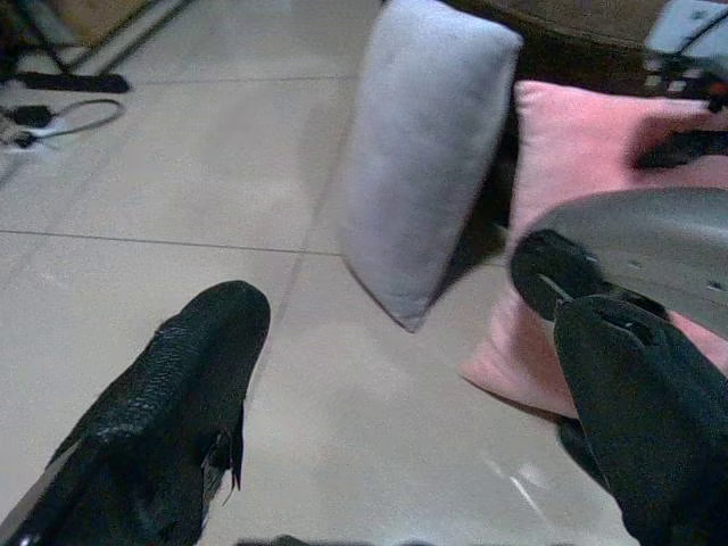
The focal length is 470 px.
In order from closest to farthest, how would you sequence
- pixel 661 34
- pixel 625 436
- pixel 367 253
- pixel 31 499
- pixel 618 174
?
pixel 31 499
pixel 625 436
pixel 661 34
pixel 618 174
pixel 367 253

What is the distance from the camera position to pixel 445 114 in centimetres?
53.5

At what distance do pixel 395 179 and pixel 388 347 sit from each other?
0.248 meters

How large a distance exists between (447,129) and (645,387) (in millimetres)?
510

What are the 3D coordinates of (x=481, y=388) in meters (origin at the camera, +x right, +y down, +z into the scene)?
(0.152, 0.160, 0.638)

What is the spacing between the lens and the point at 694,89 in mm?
352

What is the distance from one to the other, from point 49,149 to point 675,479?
138.5cm

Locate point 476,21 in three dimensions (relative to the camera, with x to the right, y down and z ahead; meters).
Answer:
(0.111, -0.265, 0.490)

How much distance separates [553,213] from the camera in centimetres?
38.3

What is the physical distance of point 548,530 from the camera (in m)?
0.530

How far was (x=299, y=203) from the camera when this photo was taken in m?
0.899

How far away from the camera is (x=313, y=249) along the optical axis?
82.7 cm

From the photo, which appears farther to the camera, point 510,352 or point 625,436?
point 510,352

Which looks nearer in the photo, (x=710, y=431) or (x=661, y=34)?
(x=710, y=431)

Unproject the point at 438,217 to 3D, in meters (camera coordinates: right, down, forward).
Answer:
(0.090, -0.071, 0.617)

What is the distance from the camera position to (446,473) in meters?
0.577

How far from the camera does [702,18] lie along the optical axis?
0.314 meters

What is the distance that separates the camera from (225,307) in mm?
86

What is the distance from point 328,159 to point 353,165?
31.5 cm

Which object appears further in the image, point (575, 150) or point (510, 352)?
point (510, 352)

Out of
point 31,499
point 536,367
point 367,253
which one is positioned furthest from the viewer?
point 367,253

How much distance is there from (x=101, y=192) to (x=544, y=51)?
0.914 m

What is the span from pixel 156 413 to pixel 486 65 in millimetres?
519
